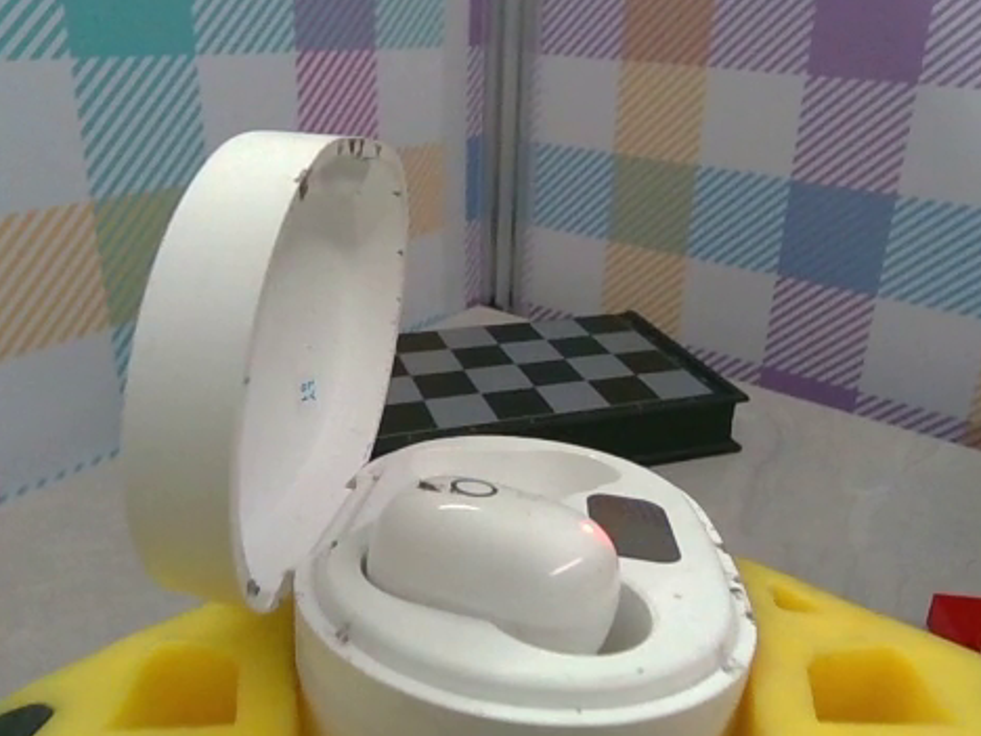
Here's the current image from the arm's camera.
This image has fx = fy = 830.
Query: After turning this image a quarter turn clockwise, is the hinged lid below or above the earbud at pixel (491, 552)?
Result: above
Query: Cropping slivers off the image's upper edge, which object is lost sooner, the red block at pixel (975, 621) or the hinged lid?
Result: the hinged lid
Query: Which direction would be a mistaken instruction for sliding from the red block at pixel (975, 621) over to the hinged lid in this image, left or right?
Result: right
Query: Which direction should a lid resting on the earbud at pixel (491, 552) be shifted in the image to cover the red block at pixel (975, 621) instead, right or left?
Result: right
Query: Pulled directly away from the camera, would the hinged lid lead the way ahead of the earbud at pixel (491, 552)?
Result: yes
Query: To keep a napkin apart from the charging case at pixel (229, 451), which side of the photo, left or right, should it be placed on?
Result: right
